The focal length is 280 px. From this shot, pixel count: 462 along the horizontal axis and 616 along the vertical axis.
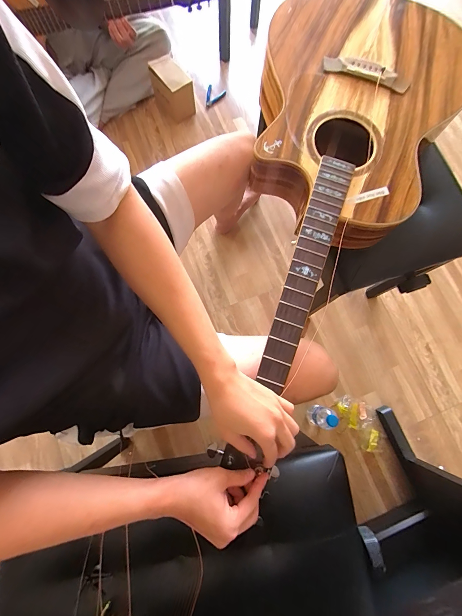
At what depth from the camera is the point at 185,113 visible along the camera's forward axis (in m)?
1.104

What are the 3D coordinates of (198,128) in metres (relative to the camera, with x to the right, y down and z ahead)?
(-0.133, -0.747, 1.169)

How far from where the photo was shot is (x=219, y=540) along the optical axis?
13.03 inches

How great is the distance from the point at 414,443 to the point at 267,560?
2.362ft

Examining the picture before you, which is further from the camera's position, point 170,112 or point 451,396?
point 170,112

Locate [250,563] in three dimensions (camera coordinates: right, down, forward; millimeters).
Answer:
(30, 388, 426)

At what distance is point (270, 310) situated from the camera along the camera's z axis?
99.5 cm

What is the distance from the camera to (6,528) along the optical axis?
10.67 inches

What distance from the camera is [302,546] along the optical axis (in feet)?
1.396

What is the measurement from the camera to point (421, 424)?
0.918m

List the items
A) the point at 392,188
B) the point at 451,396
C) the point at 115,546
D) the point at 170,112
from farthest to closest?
the point at 170,112
the point at 451,396
the point at 392,188
the point at 115,546

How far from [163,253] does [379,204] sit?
37.9cm

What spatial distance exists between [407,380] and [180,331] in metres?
0.925

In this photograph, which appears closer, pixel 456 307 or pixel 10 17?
pixel 10 17

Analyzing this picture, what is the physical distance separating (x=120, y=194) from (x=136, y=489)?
0.336 metres

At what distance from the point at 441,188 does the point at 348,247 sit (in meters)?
0.261

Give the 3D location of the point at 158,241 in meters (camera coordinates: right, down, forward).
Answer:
(-0.083, -0.076, 0.322)

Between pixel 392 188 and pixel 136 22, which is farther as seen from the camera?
pixel 136 22

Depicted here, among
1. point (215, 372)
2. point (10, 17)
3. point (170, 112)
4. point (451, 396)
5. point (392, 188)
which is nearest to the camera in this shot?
point (10, 17)

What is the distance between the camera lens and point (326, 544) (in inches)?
16.76

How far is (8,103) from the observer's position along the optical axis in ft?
0.666

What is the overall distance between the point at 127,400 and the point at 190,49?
1552 mm

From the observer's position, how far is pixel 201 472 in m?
0.357
